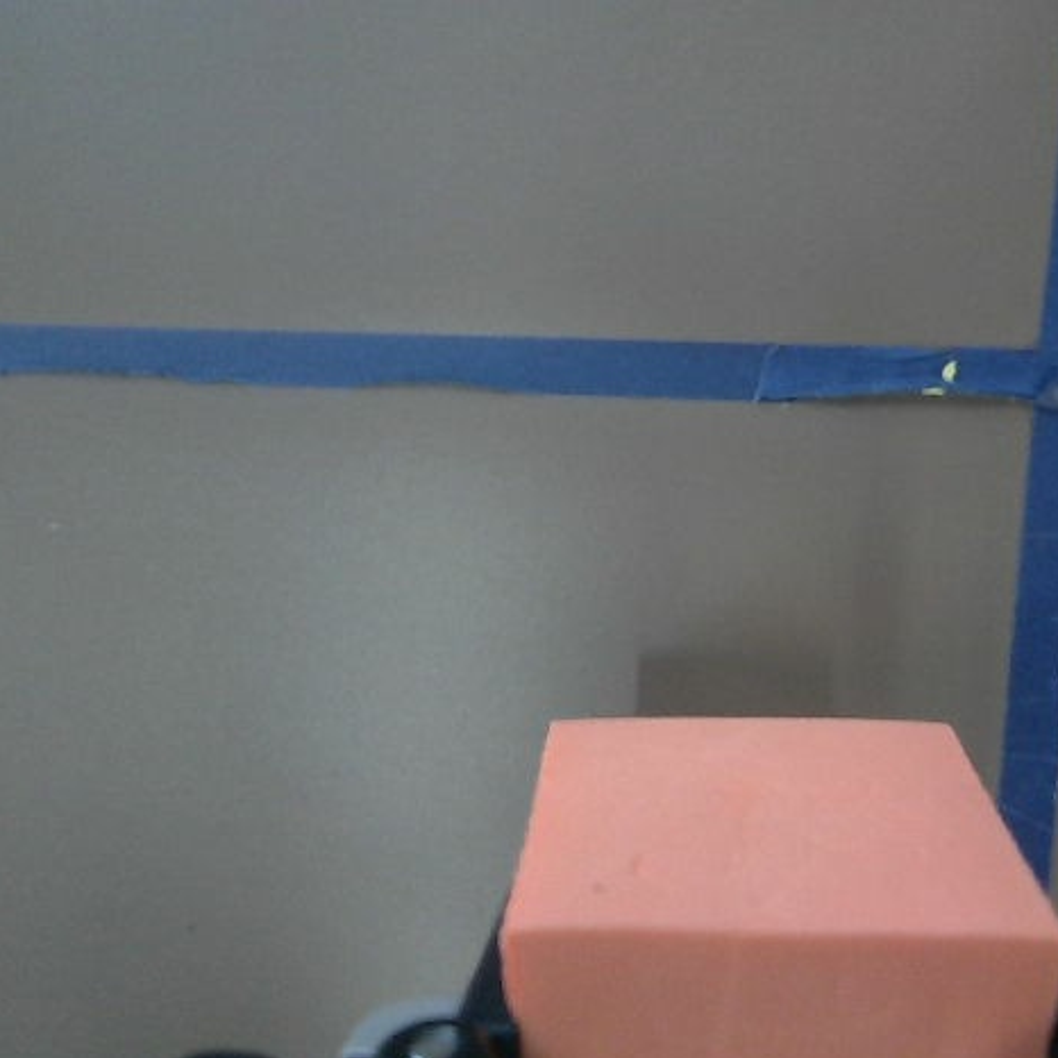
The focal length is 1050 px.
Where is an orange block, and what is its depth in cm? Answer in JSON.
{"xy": [757, 902], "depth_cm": 11.4}
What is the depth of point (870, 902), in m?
0.11
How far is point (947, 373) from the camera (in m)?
0.18
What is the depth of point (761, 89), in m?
0.18
